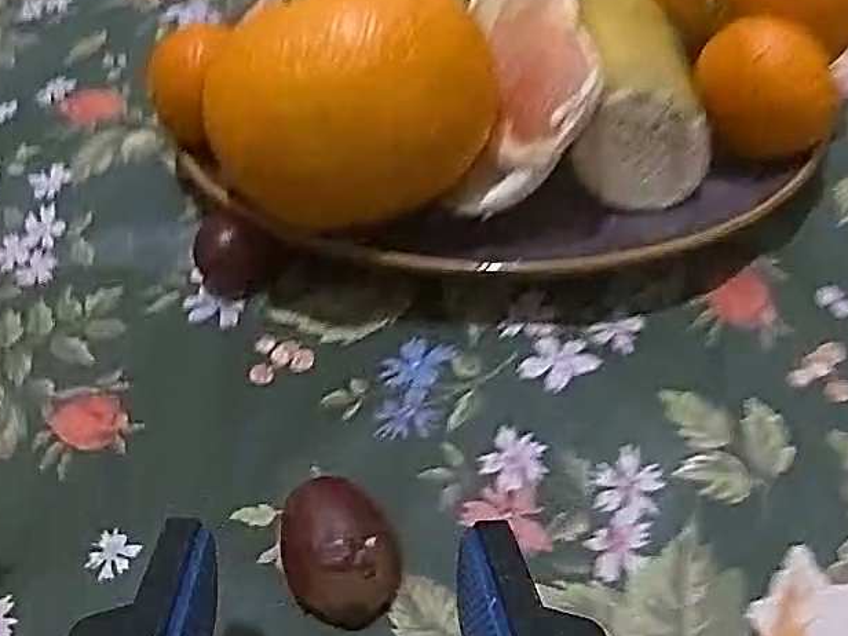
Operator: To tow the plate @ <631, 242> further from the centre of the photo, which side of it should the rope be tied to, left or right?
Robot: Right.
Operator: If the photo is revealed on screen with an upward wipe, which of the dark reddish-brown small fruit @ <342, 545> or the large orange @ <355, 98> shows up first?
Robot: The dark reddish-brown small fruit.
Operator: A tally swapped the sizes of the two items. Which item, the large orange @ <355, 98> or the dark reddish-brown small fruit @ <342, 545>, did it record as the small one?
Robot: The large orange.
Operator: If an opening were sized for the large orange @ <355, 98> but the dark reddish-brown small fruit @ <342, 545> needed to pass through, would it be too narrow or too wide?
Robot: Too wide.
